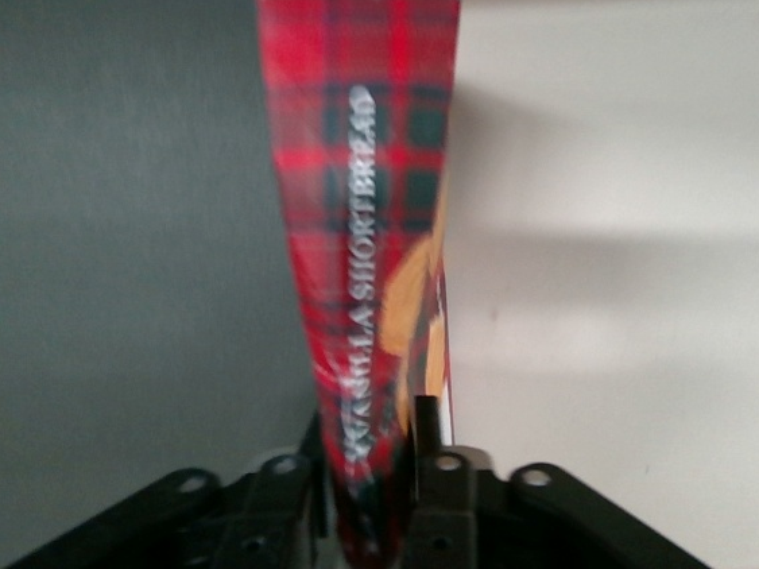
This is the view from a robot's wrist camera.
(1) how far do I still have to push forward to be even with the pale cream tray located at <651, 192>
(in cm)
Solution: 7 centimetres
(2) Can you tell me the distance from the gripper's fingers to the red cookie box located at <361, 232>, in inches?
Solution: 3 inches
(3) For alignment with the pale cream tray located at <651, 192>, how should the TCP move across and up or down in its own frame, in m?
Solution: Right by 0.12 metres and up by 0.07 metres
